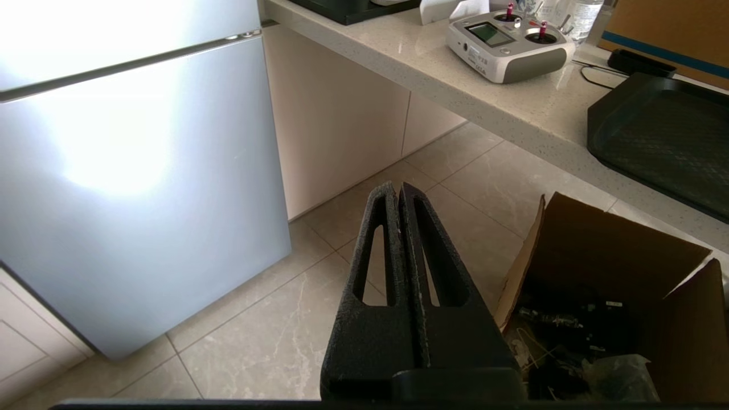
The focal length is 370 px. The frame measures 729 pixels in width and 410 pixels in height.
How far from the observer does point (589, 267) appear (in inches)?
47.43

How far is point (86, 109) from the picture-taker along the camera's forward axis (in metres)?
0.673

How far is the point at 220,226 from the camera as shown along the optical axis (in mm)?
1060

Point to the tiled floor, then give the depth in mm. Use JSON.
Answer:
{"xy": [274, 319], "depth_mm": 1224}

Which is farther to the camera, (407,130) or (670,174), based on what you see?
(407,130)

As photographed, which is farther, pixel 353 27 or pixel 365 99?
pixel 365 99

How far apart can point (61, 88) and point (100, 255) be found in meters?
0.394

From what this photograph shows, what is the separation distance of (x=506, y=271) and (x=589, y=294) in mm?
281

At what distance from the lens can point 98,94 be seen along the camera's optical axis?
26.48 inches

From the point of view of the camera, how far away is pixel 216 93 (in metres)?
0.834

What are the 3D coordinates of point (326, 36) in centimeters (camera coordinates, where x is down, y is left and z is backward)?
(-33.5, 8.3, -73.2)

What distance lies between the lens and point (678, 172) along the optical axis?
0.462m

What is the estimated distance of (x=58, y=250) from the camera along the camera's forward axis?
0.775 meters

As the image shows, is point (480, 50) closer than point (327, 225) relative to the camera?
Yes

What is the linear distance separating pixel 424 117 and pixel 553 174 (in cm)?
73.1

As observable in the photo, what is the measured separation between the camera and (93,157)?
0.724 m

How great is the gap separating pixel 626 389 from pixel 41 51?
1.308 m

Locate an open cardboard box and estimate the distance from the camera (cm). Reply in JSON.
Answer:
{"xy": [603, 267], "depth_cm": 117.9}

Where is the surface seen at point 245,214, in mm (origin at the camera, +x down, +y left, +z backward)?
(29, 367, -1101)
